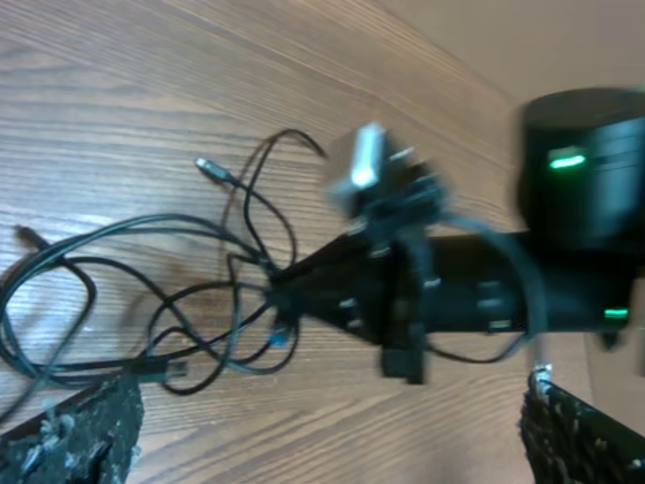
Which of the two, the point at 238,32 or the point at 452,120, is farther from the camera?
the point at 452,120

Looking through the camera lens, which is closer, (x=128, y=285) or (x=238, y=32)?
(x=128, y=285)

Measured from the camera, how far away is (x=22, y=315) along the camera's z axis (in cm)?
29.5

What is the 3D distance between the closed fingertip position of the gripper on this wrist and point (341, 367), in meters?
0.389

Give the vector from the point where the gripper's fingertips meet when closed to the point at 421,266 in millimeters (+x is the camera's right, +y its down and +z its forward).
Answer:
(49, -21, 129)

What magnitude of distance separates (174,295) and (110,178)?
0.105 meters

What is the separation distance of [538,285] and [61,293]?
30.8cm

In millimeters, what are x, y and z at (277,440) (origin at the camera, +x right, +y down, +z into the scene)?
(-41, 183, 404)

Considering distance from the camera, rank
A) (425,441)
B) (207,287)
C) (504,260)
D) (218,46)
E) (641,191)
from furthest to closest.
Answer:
(425,441) > (218,46) > (207,287) > (504,260) > (641,191)

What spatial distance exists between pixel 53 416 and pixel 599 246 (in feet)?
0.705

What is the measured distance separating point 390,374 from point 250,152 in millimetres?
275

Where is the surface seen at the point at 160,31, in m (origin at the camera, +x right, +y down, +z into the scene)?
(-0.145, -0.189, 0.396)

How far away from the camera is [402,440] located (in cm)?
51.2

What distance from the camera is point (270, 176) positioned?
1.476ft

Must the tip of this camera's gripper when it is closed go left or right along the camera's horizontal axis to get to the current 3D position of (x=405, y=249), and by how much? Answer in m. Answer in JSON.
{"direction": "right", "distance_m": 0.040}

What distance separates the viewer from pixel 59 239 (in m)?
0.317

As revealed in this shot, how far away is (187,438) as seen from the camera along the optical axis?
351 millimetres

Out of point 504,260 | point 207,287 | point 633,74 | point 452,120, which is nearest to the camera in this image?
point 504,260

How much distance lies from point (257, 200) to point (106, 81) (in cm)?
16.1

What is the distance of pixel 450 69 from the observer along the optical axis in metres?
0.743

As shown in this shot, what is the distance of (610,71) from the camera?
81.4 cm

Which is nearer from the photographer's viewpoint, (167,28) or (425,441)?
(167,28)

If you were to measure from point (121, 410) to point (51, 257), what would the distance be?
26.7 centimetres

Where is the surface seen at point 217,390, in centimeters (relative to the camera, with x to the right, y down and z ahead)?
(-8.9, 12.6, 37.4)

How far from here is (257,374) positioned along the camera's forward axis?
0.402 meters

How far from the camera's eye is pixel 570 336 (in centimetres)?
89.0

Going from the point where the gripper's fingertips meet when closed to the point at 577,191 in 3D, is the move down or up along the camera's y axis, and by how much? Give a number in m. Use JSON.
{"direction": "up", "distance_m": 0.056}
